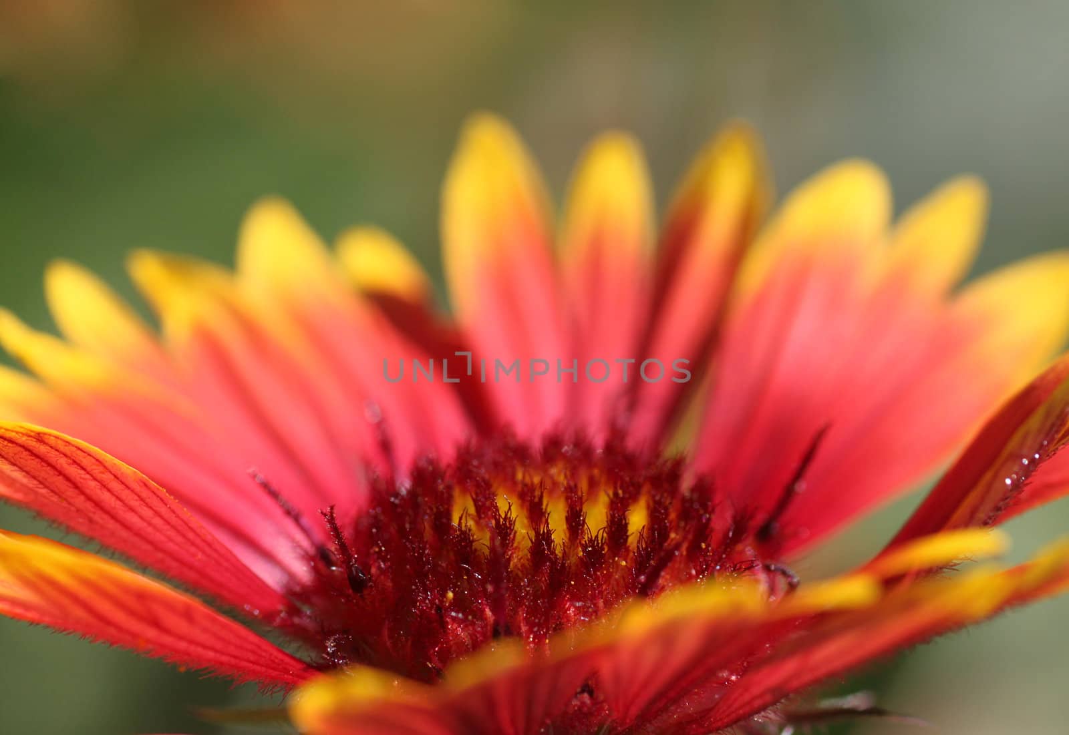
Input: Is the orange petal near x=506, y=268 nearer the camera than the dark red hairy florets, or is it the reverse? Reply in plain English.
Output: The dark red hairy florets is the nearer one.
Input: Is the surface at x=830, y=506 nearer the camera than the surface at x=203, y=41, or is it the reverse? Reply in plain English.
Output: The surface at x=830, y=506 is the nearer one.
Input: The surface at x=658, y=370 — depth (centimetres)? Reply in plain English.
Output: About 10.2 centimeters.
Input: distance camera the surface at x=867, y=328
In centimetres, please. Reply in plain English.
Output: The depth is 9.7 centimeters.
Input: Based on this photo, what's the distance between the dark red hairy florets near x=509, y=551 and the orange petal near x=506, y=268 (centimetres)? Reply in plain English.
Output: About 3.1 centimeters, straight-line.
